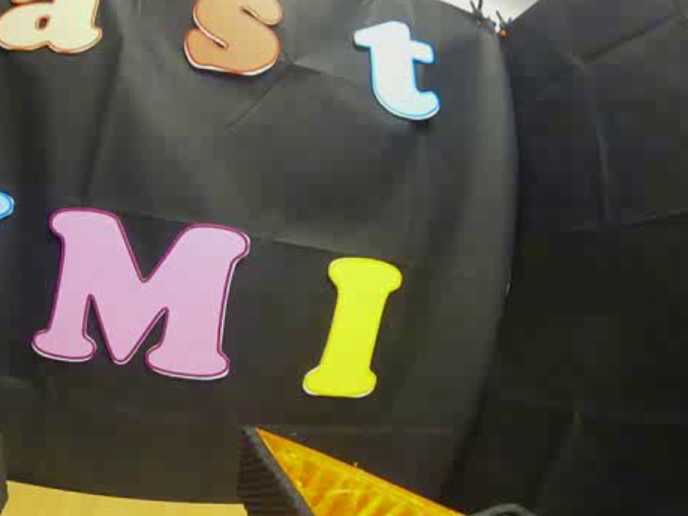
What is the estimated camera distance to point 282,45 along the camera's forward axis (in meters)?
0.98

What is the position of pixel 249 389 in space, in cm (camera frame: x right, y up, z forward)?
(-15.6, -26.9, 83.5)

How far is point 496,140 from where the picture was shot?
1.20 metres

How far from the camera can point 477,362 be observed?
1072 mm

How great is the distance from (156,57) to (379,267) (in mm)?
658

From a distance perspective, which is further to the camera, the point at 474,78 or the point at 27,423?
the point at 474,78

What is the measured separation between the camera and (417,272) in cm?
101.7

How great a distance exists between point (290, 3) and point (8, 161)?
2.588 feet

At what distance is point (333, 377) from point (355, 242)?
29.5 centimetres

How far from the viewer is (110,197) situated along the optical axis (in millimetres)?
755

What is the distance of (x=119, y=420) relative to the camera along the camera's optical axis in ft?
2.40

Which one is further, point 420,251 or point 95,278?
point 420,251

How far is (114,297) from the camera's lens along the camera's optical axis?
734mm

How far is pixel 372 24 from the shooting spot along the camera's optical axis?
1.12 metres

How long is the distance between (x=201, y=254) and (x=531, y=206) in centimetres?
82.5

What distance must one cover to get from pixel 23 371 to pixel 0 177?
0.41 meters

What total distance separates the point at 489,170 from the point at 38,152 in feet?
3.36

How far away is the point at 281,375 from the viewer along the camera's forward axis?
2.829ft

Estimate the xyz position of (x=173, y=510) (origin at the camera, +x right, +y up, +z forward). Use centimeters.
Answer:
(-25.9, -54.3, 75.0)

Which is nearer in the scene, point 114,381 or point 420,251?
point 114,381

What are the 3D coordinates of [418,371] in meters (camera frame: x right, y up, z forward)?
(0.176, -0.262, 0.998)
